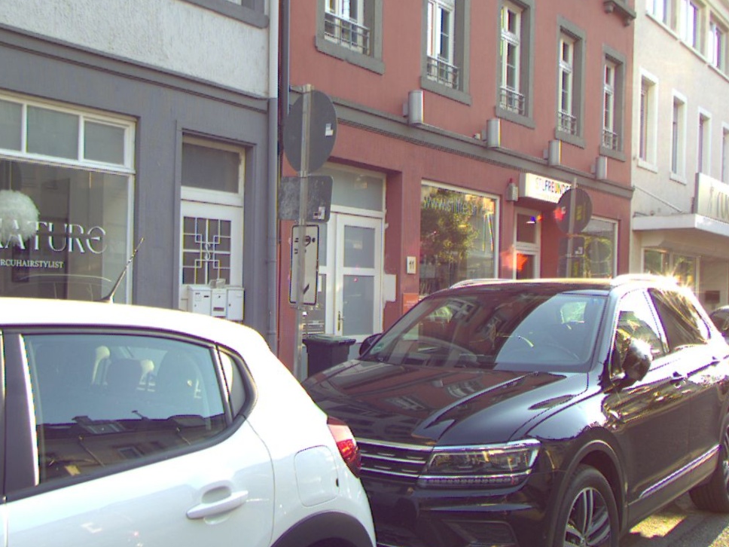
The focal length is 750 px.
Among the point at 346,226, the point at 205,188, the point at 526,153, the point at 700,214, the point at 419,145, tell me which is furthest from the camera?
the point at 700,214

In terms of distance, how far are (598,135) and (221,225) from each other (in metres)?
10.6

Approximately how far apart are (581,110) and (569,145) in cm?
110

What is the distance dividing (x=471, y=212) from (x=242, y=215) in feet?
19.9

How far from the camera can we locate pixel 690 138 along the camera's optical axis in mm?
21767

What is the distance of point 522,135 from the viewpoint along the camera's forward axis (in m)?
13.7

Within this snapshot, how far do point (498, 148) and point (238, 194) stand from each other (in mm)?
5849

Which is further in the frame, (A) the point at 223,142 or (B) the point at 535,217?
(B) the point at 535,217

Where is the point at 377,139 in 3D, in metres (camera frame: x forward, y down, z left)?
(10.30, -1.73, -0.14)

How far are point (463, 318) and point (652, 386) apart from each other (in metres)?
1.72

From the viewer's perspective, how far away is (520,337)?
586 centimetres

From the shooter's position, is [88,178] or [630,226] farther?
[630,226]

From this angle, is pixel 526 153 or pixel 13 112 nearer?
pixel 13 112

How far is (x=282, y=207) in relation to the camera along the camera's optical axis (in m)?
5.82

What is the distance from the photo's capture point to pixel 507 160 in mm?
13367

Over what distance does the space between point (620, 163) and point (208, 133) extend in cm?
1213

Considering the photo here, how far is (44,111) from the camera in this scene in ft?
21.6

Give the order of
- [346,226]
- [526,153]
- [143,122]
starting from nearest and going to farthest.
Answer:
[143,122], [346,226], [526,153]

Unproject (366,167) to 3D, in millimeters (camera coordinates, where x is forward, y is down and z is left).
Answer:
(10634, -1411, 8)

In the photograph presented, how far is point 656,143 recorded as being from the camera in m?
19.8

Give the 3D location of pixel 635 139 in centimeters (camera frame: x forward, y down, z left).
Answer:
(1833, -289, -594)

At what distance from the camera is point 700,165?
73.9ft

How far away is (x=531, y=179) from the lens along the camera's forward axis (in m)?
13.7
